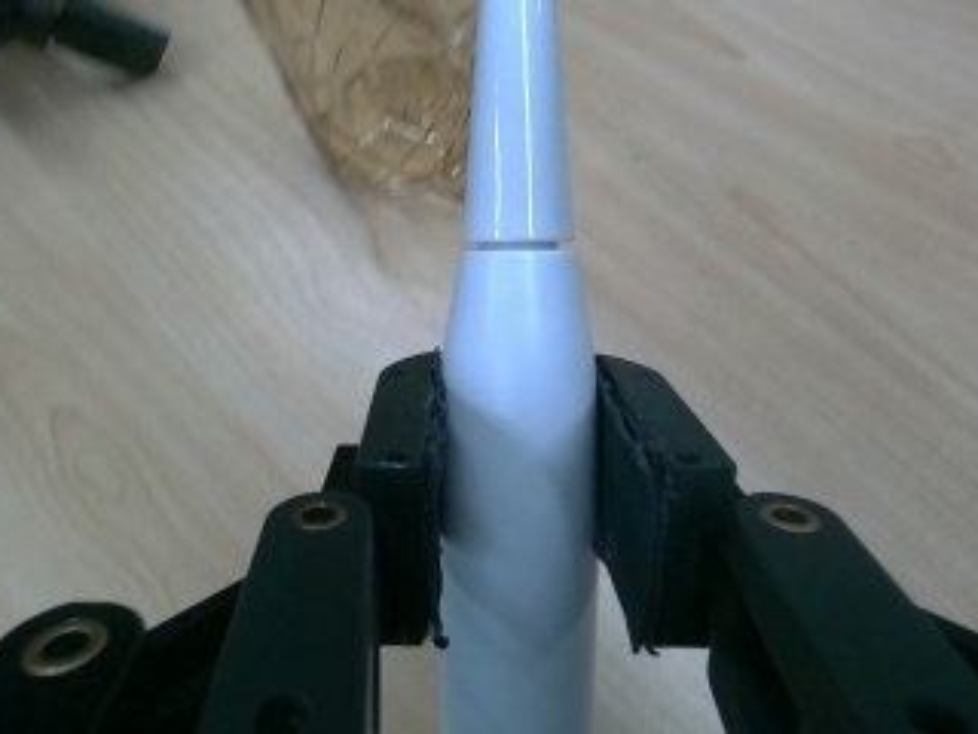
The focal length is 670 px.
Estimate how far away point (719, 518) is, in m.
0.07
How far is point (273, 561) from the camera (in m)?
0.06
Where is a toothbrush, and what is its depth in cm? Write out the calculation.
Pixel: (518, 344)
Edge pixels: (444, 366), (594, 367)
Size in the image = √((594 − 444)² + (367 − 366)²) = 150 px
True size ≈ 2.1 cm
Distance from the camera = focal length × true size / size in the image = 670 × 2.1 / 150 = 9.4 cm
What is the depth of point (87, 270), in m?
0.26
